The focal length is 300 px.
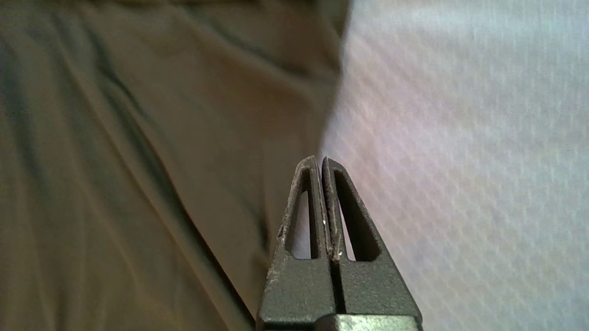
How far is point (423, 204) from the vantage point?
0.163m

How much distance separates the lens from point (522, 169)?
0.150 m

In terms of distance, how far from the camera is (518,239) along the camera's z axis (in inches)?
5.80

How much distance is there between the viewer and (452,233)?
0.157m

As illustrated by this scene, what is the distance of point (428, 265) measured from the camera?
0.524 ft

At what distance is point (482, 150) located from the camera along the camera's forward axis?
156 mm

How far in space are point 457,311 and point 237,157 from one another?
5.86 inches

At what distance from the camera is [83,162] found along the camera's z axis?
23.0cm

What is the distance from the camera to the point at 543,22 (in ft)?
0.490

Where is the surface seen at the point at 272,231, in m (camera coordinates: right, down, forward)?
(-0.014, 0.039, 0.178)

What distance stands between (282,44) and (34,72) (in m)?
0.219

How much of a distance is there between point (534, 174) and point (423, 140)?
5.6 cm

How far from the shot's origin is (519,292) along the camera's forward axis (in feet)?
0.476

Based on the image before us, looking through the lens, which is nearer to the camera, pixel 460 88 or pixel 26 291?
pixel 460 88

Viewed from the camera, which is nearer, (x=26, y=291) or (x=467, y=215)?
(x=467, y=215)

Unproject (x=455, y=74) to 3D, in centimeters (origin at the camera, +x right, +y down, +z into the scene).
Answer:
(8.9, -5.1, 16.2)

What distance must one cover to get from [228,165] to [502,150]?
154 millimetres

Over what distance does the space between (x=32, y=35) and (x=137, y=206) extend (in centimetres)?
17.7

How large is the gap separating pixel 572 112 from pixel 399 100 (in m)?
0.082

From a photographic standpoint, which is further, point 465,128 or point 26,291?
point 26,291

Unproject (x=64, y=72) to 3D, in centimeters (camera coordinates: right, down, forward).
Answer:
(-18.8, -7.6, 24.0)
